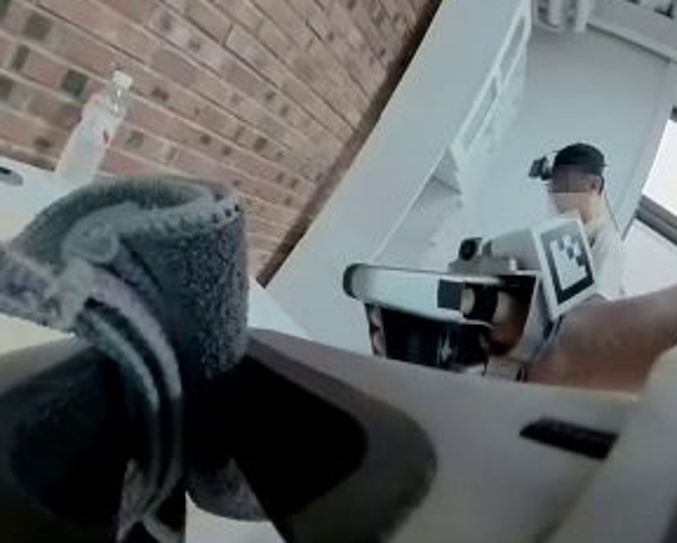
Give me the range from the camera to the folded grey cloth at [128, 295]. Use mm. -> 70 millimeters.
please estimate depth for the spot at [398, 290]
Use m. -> 0.256 meters.
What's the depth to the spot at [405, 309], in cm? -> 26.1 centimeters.
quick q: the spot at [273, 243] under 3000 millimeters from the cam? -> Yep.
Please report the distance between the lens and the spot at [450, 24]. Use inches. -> 43.9 inches.
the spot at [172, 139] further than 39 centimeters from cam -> Yep.
